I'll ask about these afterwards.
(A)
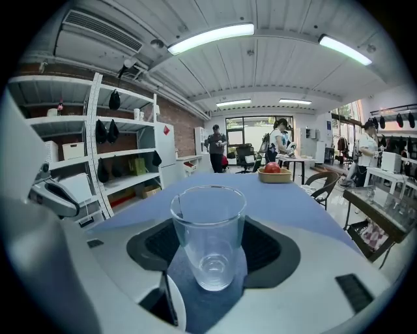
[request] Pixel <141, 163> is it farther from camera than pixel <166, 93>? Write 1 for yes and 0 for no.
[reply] 0
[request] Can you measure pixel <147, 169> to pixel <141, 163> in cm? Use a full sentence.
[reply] Going straight from pixel <147, 169> to pixel <141, 163> covers 23 cm.
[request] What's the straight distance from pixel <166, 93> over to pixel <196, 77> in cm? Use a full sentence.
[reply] The estimated distance from pixel <196, 77> to pixel <166, 93> is 88 cm.
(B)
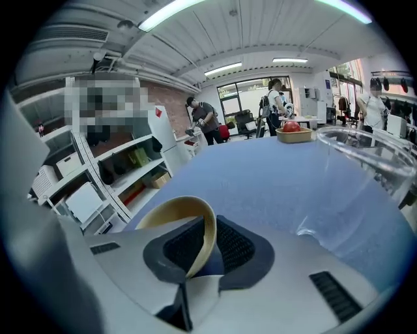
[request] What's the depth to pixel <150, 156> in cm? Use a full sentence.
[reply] Pixel <150, 156> has a depth from the camera of 163 cm.
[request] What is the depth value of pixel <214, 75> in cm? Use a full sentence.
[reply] Relative to the camera, pixel <214, 75> sits at a depth of 340 cm.
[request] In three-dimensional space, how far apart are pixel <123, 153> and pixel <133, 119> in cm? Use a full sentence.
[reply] The distance from pixel <123, 153> to pixel <133, 119> is 64 cm.
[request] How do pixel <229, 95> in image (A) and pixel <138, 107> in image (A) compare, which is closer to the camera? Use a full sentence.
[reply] Of the two, pixel <229, 95> in image (A) and pixel <138, 107> in image (A), the one nearest the camera is pixel <138, 107> in image (A).
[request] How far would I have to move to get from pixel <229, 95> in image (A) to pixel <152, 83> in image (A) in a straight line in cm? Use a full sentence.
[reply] The distance of pixel <229, 95> in image (A) from pixel <152, 83> in image (A) is about 263 cm.
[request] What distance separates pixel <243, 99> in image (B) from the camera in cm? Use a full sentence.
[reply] The z-distance from the camera to pixel <243, 99> in image (B) is 400 cm.
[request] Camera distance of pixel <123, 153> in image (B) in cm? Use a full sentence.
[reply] The depth of pixel <123, 153> in image (B) is 140 cm.
